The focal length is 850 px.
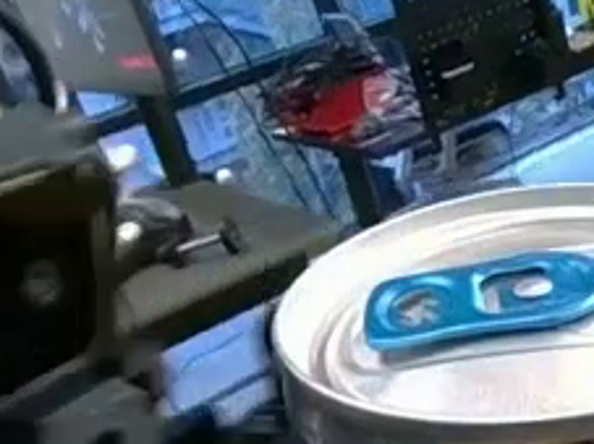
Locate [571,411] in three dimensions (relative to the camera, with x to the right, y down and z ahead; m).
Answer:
(0.021, 0.015, 0.063)

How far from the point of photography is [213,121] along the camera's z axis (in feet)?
11.60

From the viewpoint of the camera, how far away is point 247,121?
11.714 ft

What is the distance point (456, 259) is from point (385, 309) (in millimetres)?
13

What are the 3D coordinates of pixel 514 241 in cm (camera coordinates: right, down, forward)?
(2.4, 0.2, 9.3)

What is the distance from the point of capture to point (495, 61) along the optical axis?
225.7 centimetres

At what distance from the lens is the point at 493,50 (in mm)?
2255

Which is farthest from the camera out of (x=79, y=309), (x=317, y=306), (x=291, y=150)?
(x=291, y=150)

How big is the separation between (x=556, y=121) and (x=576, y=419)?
3.92 m

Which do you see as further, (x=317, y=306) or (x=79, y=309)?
(x=79, y=309)

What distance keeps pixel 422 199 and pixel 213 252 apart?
2592 mm

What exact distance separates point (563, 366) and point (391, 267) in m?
0.03

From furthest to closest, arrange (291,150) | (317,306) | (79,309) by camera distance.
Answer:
(291,150) → (79,309) → (317,306)

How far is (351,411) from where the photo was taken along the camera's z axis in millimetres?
71

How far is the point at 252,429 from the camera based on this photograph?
7.43 inches

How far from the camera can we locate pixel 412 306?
83mm

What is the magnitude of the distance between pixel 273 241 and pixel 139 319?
0.18 metres

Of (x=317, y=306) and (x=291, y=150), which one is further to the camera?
(x=291, y=150)

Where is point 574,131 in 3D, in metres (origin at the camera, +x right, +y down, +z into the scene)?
(1.279, -0.428, 3.813)

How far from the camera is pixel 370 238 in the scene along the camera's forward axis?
3.79 inches

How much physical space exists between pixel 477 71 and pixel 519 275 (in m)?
2.24

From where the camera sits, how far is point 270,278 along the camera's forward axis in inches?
38.40
